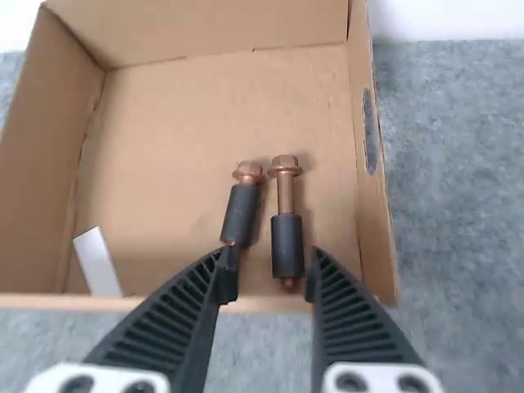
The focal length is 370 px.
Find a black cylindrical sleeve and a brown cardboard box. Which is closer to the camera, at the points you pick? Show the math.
Black cylindrical sleeve: pixel (286, 237), depth: about 20.3 cm
Brown cardboard box: pixel (58, 139), depth: about 23.3 cm
Compare the depths: 20.3 < 23.3
Closer to the camera: black cylindrical sleeve
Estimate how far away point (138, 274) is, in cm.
22.2
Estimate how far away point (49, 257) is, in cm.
21.8
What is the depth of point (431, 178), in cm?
21.5
